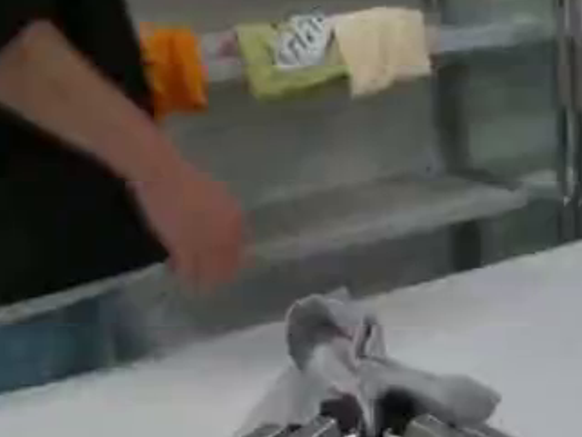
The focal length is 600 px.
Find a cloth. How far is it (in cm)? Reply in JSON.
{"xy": [383, 38], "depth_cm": 118.3}
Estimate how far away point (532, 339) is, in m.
0.537
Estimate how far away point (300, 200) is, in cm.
152.7
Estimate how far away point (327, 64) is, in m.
1.143
